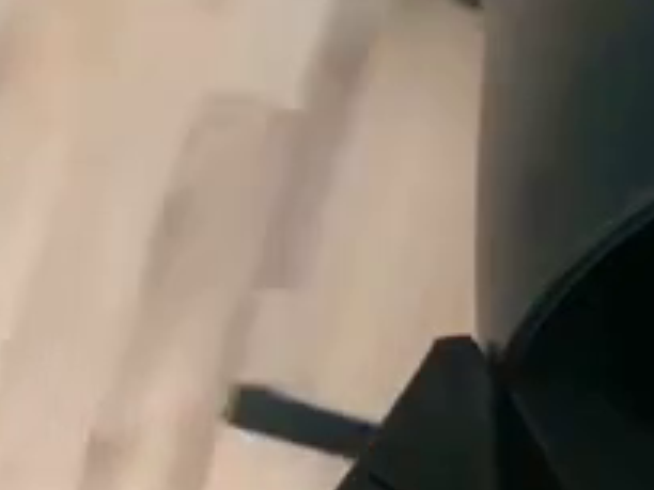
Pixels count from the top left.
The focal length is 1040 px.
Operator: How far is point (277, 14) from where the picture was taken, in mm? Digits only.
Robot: 470
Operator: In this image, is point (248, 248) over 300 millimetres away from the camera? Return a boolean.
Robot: True
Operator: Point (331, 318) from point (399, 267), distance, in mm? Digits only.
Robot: 37
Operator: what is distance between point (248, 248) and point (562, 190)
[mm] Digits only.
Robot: 363
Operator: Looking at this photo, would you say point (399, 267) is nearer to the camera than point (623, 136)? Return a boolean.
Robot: False
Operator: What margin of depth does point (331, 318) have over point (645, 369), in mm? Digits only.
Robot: 299
